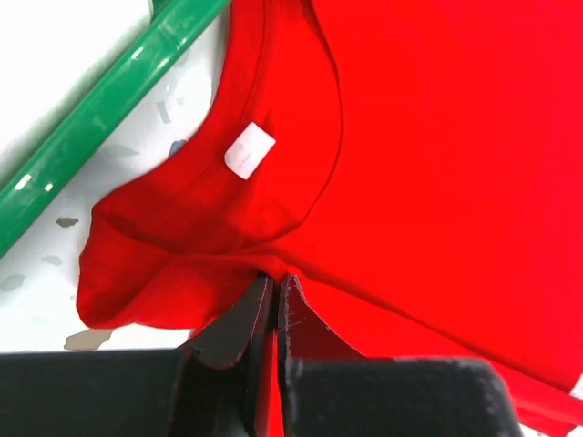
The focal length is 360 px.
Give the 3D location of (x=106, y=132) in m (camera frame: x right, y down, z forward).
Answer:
(-0.059, -0.028, 0.109)

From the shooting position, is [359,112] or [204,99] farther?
[359,112]

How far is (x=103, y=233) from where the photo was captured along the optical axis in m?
0.173

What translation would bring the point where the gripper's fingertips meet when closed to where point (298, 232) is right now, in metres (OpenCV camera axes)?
(0.009, -0.018, 0.073)

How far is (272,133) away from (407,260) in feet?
0.481

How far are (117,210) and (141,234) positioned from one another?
0.017 metres

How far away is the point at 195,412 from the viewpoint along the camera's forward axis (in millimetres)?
39

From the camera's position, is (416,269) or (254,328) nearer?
(254,328)

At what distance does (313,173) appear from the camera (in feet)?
0.703

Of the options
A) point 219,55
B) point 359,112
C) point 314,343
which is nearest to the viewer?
point 314,343

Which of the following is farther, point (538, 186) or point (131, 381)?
point (538, 186)

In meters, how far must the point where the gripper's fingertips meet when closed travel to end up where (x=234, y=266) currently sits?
0.040

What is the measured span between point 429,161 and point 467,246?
9.4cm

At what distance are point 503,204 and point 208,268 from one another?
249mm

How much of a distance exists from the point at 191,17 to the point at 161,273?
120 mm

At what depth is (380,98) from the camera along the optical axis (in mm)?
216

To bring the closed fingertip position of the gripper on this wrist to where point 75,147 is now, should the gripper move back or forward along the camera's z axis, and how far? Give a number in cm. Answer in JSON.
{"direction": "back", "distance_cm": 4.1}

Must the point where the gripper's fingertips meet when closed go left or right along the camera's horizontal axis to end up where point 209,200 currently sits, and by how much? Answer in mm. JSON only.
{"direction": "left", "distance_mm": 39}

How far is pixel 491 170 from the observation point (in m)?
0.278

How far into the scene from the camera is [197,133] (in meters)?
0.179

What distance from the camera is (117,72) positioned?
4.11 inches

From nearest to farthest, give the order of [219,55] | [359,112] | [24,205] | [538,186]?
[24,205] < [219,55] < [359,112] < [538,186]

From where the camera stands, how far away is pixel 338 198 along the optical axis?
0.227 metres

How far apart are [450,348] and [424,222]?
0.133 meters

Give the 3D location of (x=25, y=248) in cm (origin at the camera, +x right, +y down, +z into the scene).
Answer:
(-12.8, 1.3, 16.5)

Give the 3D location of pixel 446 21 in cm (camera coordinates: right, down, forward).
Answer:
(9.3, -12.4, 21.8)

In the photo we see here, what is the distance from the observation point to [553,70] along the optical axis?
270 millimetres
